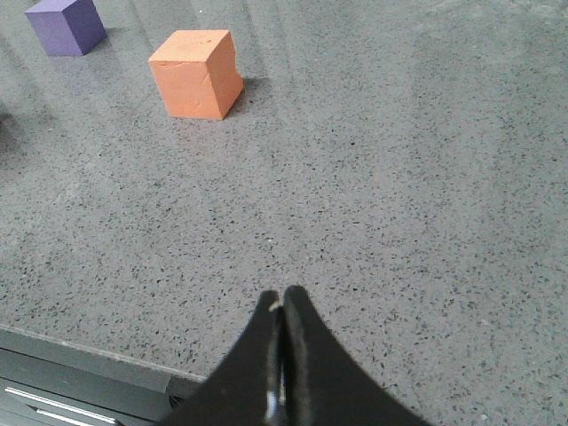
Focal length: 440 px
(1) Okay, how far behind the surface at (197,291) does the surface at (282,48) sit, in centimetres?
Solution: 23.0 cm
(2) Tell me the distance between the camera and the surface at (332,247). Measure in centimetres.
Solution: 29.7 cm
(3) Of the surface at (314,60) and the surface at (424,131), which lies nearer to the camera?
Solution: the surface at (424,131)
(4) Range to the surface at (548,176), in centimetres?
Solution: 31.3 cm
